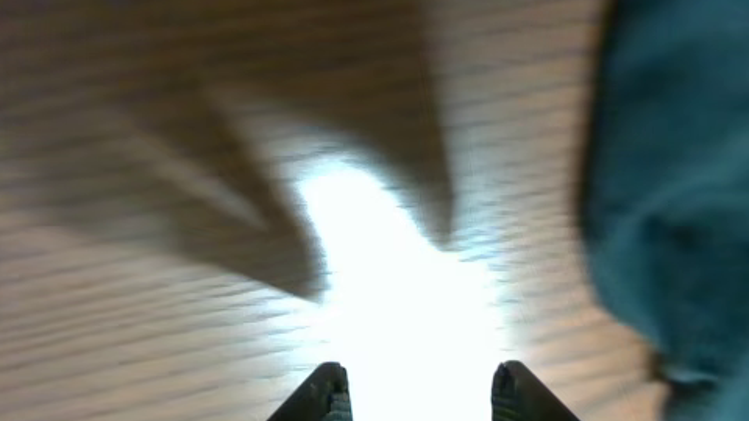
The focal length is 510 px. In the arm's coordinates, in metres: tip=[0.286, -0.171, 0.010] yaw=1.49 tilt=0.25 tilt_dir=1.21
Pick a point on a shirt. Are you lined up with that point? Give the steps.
Shirt: at (745, 175)
Spot straight below the gripper: (394, 312)
Error right in the picture ~ 0.075 m
Error up in the picture ~ 0.030 m
Picture right, in the arm's axes = (cos(yaw), sin(yaw)) = (cos(1.49), sin(1.49)) = (0.081, 0.997)
Picture up, in the arm's axes = (-sin(yaw), cos(yaw)) = (-0.997, 0.081)
Move = error right * picture right + error up * picture up = 0.075 * (0.081, 0.997) + 0.030 * (-0.997, 0.081) = (-0.024, 0.077) m
Goal = tip + move = (0.286, -0.171) + (-0.024, 0.077) = (0.262, -0.094) m
Distance to move = sqrt((-0.024)**2 + 0.077**2) = 0.081 m
Lined up (within 0.02 m)? 0.081 >= 0.02, so no
